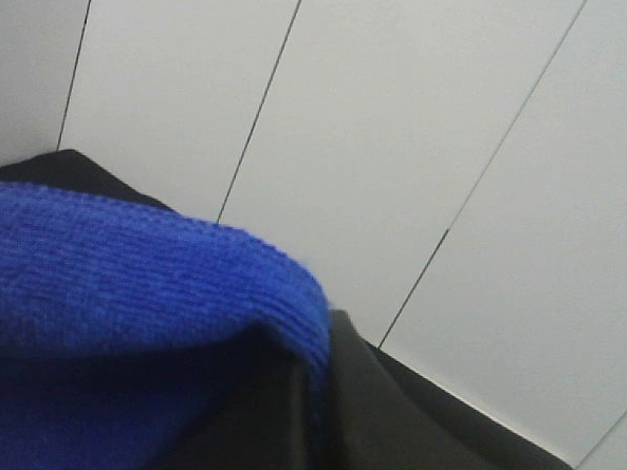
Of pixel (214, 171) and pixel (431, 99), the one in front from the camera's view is pixel (431, 99).
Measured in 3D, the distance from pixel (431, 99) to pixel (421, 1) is 15 cm.
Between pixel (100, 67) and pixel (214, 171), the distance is 30 cm.
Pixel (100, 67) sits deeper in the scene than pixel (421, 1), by 23 cm.
